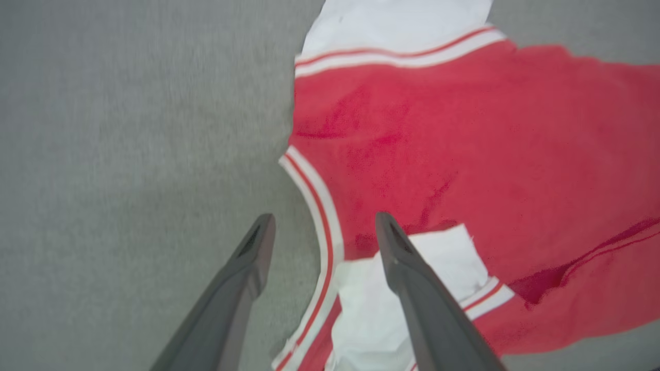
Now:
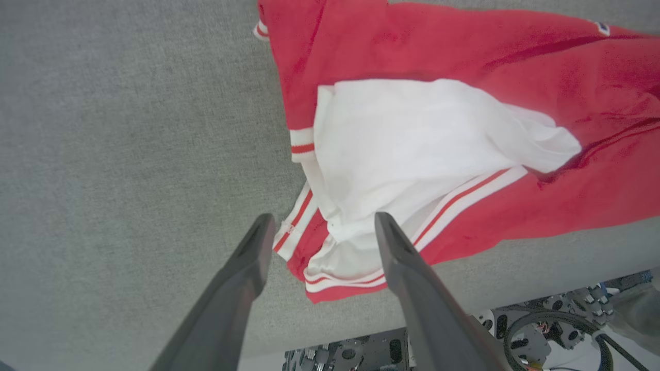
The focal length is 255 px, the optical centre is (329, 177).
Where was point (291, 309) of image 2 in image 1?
out of view
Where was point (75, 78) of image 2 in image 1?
[89, 200]
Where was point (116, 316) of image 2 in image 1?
out of view
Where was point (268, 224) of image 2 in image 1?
on the gripper
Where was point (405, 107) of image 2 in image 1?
hidden
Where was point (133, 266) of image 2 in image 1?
out of view
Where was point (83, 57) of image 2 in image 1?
[100, 182]
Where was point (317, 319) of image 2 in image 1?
out of view
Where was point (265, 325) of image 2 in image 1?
out of view
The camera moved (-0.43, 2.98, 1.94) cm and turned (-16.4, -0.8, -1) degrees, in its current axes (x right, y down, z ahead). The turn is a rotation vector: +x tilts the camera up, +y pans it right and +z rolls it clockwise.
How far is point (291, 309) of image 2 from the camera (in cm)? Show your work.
Same point in image 1: out of view, so can't triangulate
Estimated depth ≈ 22.0 cm
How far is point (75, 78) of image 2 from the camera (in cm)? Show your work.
Same point in image 1: (89, 200)
Lens distortion: too large to triangulate
Estimated depth ≈ 16.8 cm
